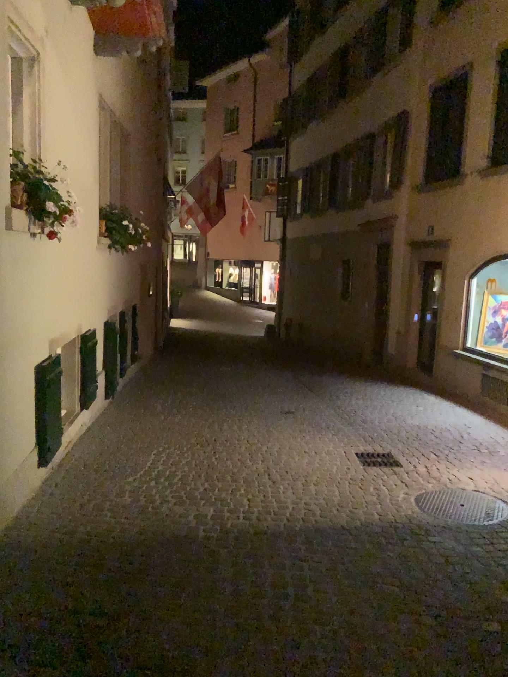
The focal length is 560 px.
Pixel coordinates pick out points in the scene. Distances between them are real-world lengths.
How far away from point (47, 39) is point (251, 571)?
4129 millimetres

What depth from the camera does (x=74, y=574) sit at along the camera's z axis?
3111 mm

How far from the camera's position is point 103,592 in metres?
2.94

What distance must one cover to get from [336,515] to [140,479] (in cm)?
163

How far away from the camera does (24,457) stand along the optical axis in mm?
3932

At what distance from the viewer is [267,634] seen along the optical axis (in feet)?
8.68

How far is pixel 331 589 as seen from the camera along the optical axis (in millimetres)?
3070

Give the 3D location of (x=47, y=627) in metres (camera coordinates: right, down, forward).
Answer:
(-0.96, 1.39, 2.64)

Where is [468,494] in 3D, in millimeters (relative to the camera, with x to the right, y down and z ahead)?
(1773, 1347, 4637)

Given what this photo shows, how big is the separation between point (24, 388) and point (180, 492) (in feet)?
4.68

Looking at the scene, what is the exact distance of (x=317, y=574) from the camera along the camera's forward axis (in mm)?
3242

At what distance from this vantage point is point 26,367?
13.2ft

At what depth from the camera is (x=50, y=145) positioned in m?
4.30

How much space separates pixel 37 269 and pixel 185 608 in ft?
8.30

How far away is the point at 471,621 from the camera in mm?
2838

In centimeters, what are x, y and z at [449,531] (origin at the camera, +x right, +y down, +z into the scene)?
(138, 140, 394)
